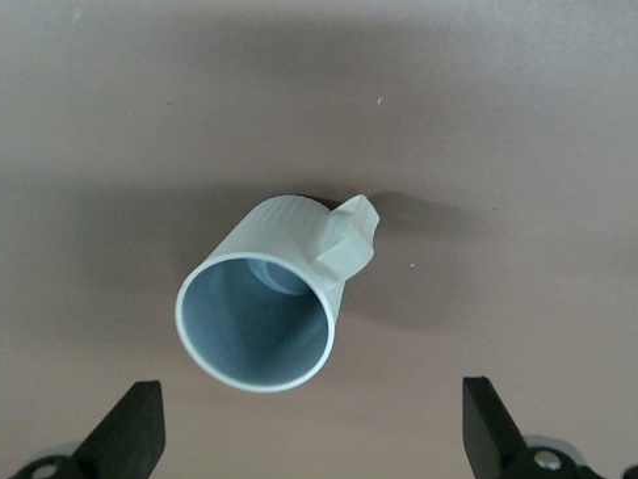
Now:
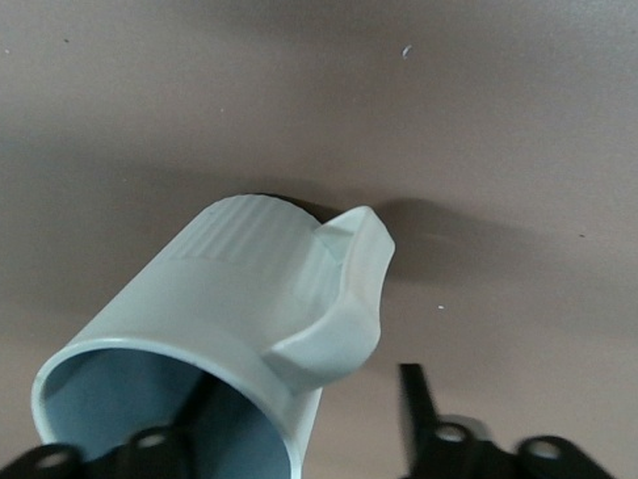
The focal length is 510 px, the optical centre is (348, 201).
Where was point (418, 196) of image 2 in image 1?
[392, 189]
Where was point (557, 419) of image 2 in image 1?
[497, 343]
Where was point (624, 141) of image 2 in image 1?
[510, 147]
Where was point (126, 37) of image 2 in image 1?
[208, 99]
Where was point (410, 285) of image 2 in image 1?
[390, 250]
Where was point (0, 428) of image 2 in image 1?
[82, 399]
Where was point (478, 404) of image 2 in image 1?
[443, 337]
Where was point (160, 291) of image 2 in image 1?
[248, 237]
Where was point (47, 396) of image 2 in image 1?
[184, 301]
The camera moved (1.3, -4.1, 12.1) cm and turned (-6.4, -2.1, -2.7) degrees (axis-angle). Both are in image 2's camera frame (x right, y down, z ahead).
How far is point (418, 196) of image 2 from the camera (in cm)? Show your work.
Same point in image 1: (392, 189)
Lens distortion: small
Corrected for the turn = (392, 189) rotated by (6.4, 2.1, 2.7) degrees = (413, 134)
Parallax in y = 134 - 196 = -62 px
Pixels from centre = 134 - 201 = -67 px
Depth = (focal length · move down - pixels from centre · move ahead) / parallax = (510 · (-4.1) - (-67) · 12.1) / (-62) = (-2091 - (-810.7)) / (-62) = -1280.3 / (-62) = 20.6 cm
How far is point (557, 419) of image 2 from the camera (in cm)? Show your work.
Same point in image 1: (497, 343)
Lens distortion: small
Corrected for the turn = (497, 343) rotated by (6.4, 2.1, 2.7) degrees = (508, 292)
Parallax in y = 292 - 419 = -127 px
Pixels from centre = 292 - 201 = 91 px
Depth = (focal length · move down - pixels from centre · move ahead) / parallax = (510 · (-4.1) - 91 · 12.1) / (-127) = (-2091 - 1101.1) / (-127) = -3192.1 / (-127) = 25.1 cm
